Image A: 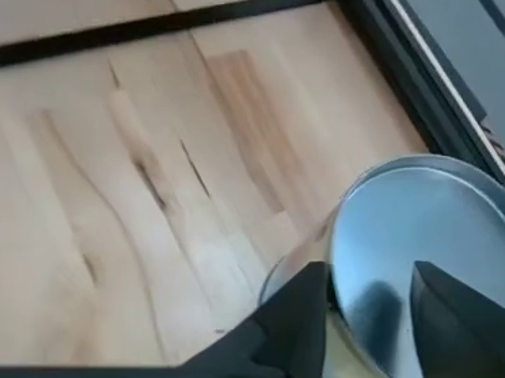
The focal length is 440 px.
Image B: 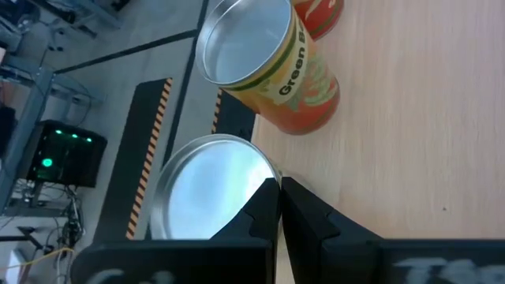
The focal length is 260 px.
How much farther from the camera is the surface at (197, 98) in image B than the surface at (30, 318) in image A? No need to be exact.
158 cm
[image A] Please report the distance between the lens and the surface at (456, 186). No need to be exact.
Around 12 cm
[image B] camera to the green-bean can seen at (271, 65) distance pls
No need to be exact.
Around 14 cm
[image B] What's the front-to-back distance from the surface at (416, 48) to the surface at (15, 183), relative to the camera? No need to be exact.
Around 187 cm
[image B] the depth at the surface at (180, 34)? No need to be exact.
Around 211 cm
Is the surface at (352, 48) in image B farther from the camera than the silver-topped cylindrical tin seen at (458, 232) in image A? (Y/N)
Y
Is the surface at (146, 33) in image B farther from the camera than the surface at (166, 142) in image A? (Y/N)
Y
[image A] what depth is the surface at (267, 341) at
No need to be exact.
Around 7 cm
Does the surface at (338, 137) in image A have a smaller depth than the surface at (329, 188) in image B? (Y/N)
N
